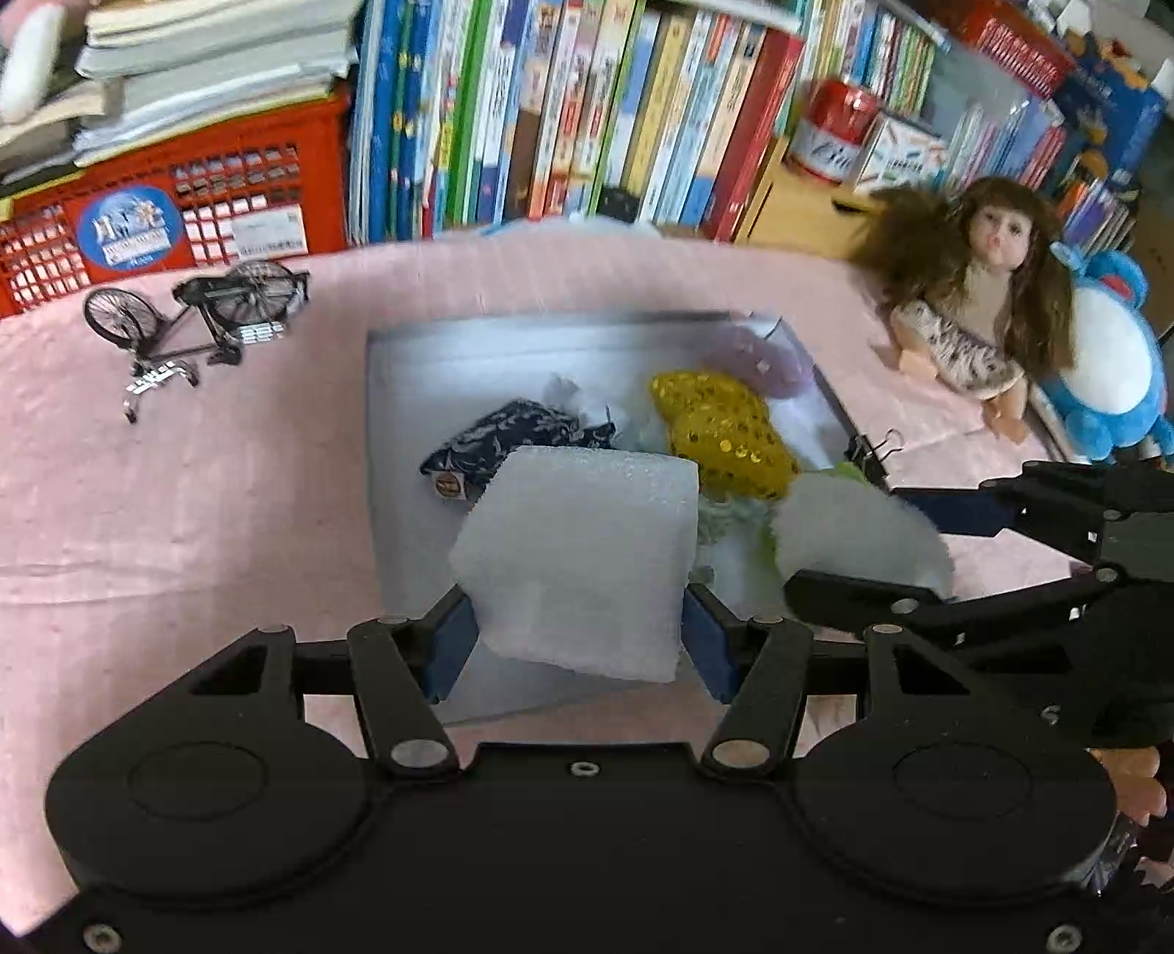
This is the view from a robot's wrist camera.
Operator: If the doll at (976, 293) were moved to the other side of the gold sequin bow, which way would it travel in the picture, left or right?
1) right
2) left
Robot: 2)
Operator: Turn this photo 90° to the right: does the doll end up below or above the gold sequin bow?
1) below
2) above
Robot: 1)
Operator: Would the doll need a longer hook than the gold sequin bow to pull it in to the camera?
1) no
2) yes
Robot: 2)
